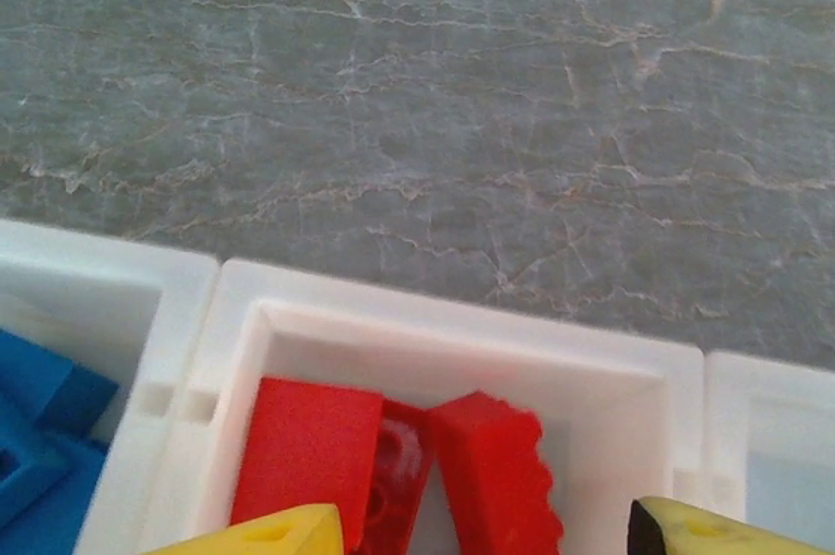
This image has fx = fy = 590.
Operator: Relative to the blue lego at (x=62, y=395), does the gripper go away from or toward it when sliding slightly left in the camera's view?
Robot: toward
Operator: Should someone behind the camera, looking the same way, grab the blue lego at (x=62, y=395) with their left or right hand to avoid reaching across their body?
Robot: left
